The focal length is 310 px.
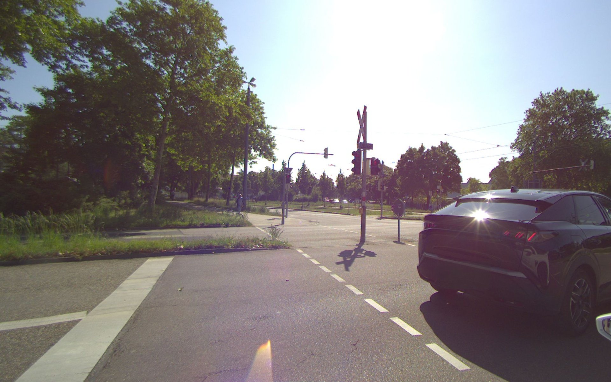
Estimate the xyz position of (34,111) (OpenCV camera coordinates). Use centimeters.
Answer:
(-1963, -564, 2248)

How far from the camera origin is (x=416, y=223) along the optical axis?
4045mm

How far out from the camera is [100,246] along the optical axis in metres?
6.88

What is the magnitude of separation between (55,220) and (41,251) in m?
8.41

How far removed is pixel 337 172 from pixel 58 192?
41.1m

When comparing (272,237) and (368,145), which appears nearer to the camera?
(272,237)

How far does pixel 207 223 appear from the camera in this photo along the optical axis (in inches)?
622

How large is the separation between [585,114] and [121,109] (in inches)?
2195

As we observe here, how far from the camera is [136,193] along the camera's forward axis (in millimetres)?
23983

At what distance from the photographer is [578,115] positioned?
43.3 m

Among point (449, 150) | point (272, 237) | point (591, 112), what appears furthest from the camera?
point (449, 150)

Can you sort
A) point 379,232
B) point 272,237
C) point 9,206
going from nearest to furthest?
point 272,237, point 379,232, point 9,206

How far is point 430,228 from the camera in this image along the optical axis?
3.80 m

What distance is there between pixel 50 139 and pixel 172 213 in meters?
11.5

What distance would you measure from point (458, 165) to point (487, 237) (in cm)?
6379

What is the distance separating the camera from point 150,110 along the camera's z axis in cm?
1840

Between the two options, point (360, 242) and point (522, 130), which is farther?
point (522, 130)

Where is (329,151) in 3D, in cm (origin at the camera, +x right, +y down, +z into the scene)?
(187, -349, 2729)

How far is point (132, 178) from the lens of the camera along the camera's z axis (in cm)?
2832

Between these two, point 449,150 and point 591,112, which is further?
point 449,150

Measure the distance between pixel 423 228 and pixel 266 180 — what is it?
55484 mm

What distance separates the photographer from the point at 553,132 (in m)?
45.0

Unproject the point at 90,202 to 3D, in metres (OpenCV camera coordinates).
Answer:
(-13.76, 0.59, 19.88)
